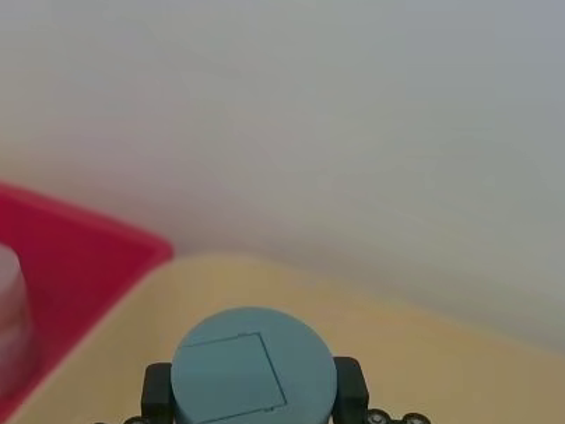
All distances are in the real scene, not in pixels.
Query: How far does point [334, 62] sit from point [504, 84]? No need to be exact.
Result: I'd say 10 centimetres.
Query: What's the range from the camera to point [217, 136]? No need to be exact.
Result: Depth: 42 centimetres.
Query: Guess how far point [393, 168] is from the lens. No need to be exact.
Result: Depth: 39 centimetres.
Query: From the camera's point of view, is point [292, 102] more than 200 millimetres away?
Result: yes
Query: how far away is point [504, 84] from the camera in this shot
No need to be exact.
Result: The depth is 35 centimetres.
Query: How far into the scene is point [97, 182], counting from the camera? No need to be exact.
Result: Looks like 48 centimetres.
